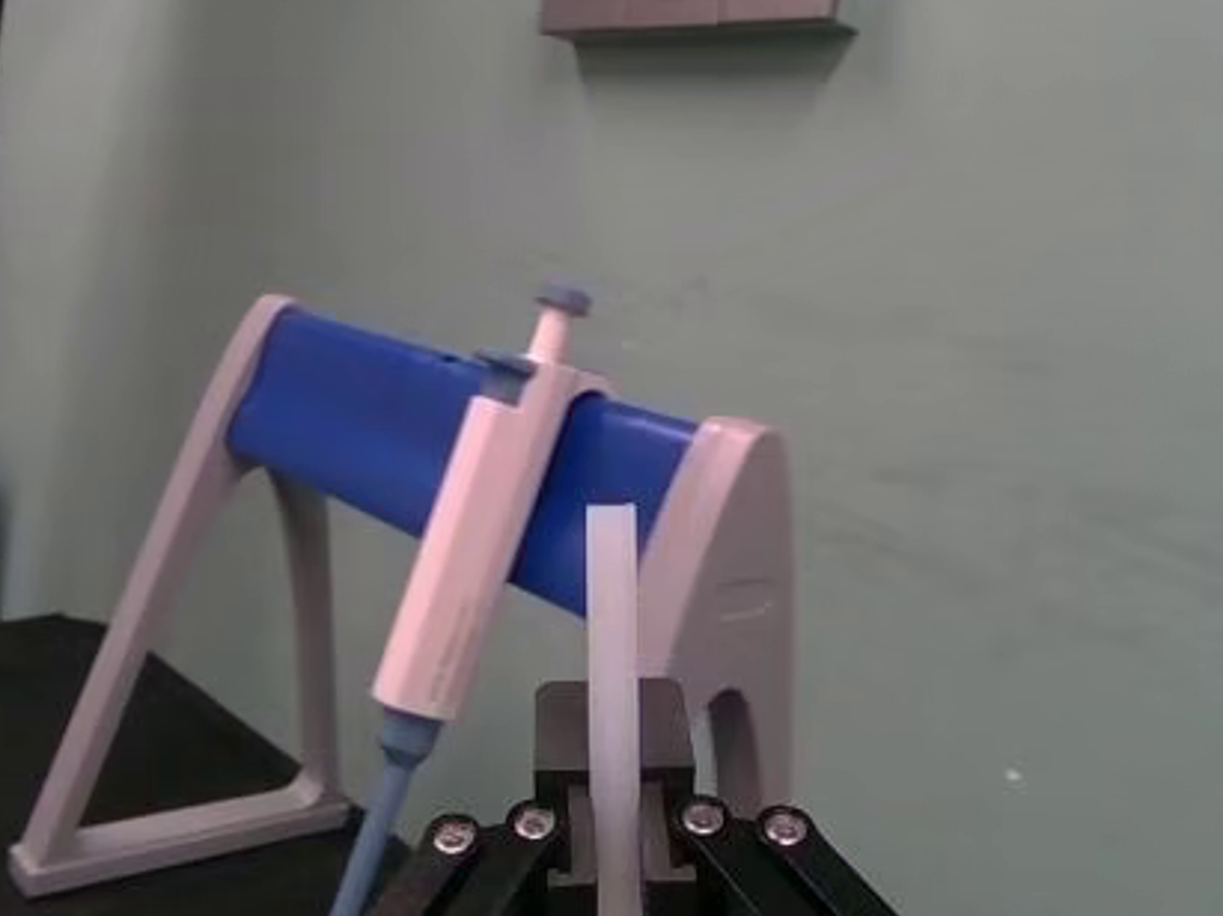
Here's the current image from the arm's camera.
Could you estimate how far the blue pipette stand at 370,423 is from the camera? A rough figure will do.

Roughly 477 millimeters

